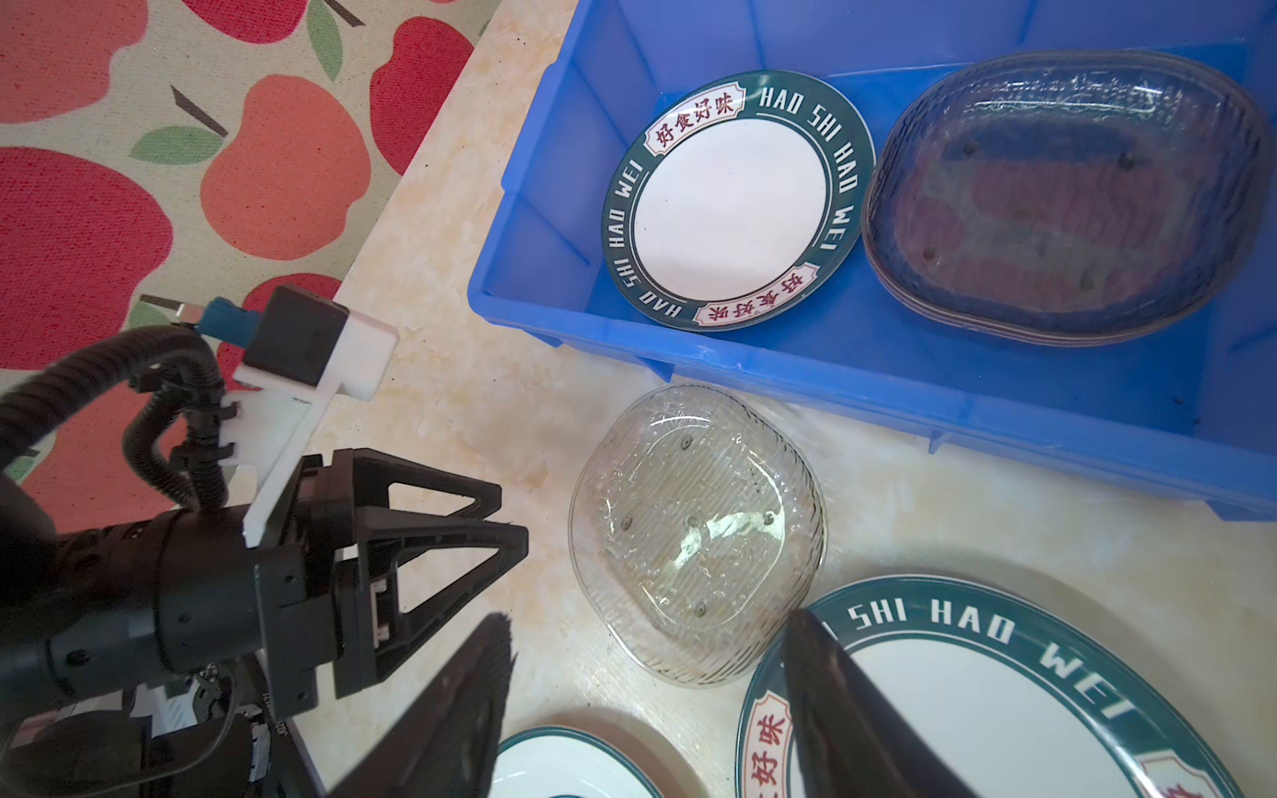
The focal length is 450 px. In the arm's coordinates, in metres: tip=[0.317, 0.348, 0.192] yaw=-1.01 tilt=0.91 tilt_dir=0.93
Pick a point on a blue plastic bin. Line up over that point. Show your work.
Blue plastic bin: at (1150, 413)
Going straight down, the gripper lands at: (776, 588)
Error right in the image ≈ 0.170 m
Error up in the image ≈ 0.069 m
Image right, in the arm's axes = (cos(yaw), sin(yaw)) = (cos(-1.01), sin(-1.01)) = (0.532, -0.847)
Image up, in the arm's axes = (-sin(yaw), cos(yaw)) = (0.847, 0.532)
Move = error right × image right + error up × image up = 0.170 × (0.532, -0.847) + 0.069 × (0.847, 0.532) = (0.149, -0.107) m
Target = tip + move = (0.317, 0.348) + (0.149, -0.107) = (0.466, 0.241) m
Distance to move = √(0.149² + (-0.107)²) = 0.183 m
Lined up already (within 0.02 m)? 0.183 ≥ 0.02, so no
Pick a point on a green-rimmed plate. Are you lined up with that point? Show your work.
Green-rimmed plate: at (738, 187)
Going straight down, the gripper lands at: (776, 588)
Error right in the image ≈ 0.004 m
Error up in the image ≈ 0.237 m
Image right, in the arm's axes = (cos(yaw), sin(yaw)) = (cos(-1.01), sin(-1.01)) = (0.532, -0.847)
Image up, in the arm's axes = (-sin(yaw), cos(yaw)) = (0.847, 0.532)
Move = error right × image right + error up × image up = 0.004 × (0.532, -0.847) + 0.237 × (0.847, 0.532) = (0.203, 0.123) m
Target = tip + move = (0.317, 0.348) + (0.203, 0.123) = (0.520, 0.471) m
Distance to move = √(0.203² + 0.123²) = 0.237 m
Lined up (within 0.02 m)? 0.237 ≥ 0.02, so no
